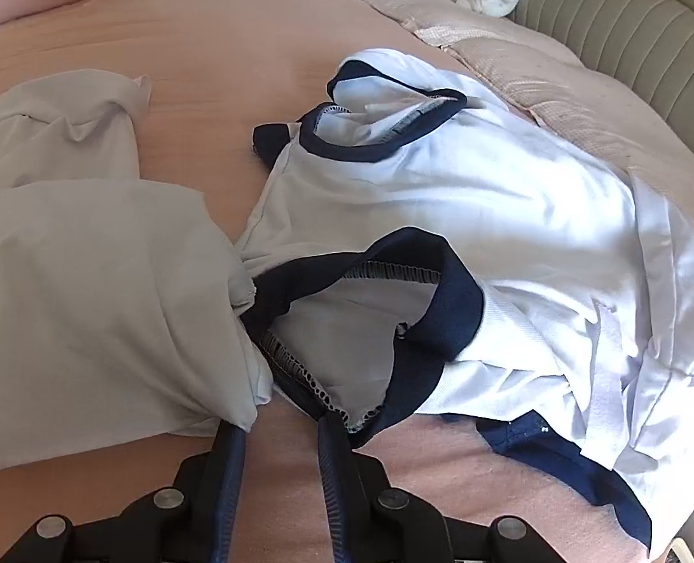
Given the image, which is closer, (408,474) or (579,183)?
(408,474)

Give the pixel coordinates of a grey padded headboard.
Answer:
(637, 7)

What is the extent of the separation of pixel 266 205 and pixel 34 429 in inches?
5.45

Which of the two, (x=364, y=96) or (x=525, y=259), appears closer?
(x=525, y=259)

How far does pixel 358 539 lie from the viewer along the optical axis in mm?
65

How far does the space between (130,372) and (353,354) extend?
0.218 feet

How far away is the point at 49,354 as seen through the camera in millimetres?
85

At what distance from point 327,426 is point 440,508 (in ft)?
0.183

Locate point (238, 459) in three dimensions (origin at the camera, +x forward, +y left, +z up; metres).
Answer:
(0.092, 0.027, -0.046)

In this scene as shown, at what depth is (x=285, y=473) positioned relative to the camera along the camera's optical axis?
114 mm

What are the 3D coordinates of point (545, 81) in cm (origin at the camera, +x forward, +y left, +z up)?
(48.7, -31.1, 30.7)

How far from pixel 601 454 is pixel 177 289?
164 millimetres

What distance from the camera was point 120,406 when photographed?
0.094 meters

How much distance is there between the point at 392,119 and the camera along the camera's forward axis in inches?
7.25

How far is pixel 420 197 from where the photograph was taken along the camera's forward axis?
17.4cm

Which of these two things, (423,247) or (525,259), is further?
(525,259)

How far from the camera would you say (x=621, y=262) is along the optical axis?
0.541 ft

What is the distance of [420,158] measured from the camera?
18.0cm
